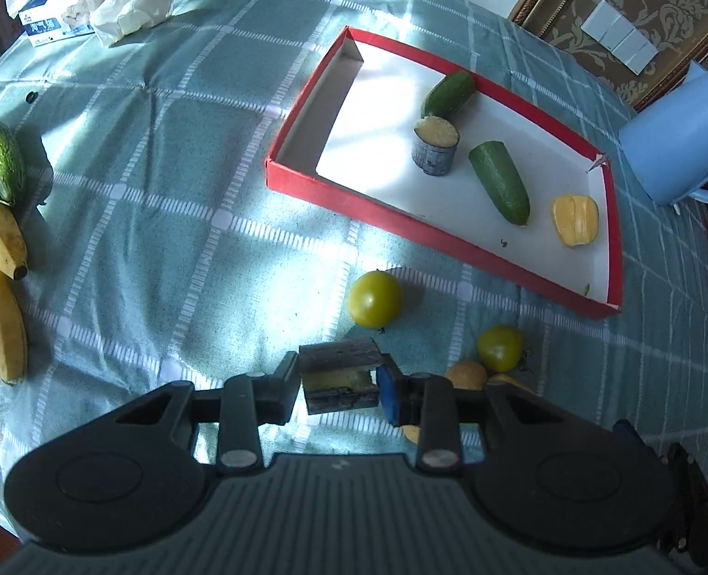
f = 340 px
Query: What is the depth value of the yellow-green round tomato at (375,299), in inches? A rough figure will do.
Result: ~8in
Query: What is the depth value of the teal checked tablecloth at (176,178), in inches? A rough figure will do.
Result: ~8in
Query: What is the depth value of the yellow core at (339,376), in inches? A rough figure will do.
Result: ~5in
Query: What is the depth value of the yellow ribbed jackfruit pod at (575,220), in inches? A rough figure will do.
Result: ~10in
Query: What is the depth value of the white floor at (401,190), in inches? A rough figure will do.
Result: ~10in
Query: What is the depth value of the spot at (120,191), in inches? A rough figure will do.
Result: ~8in
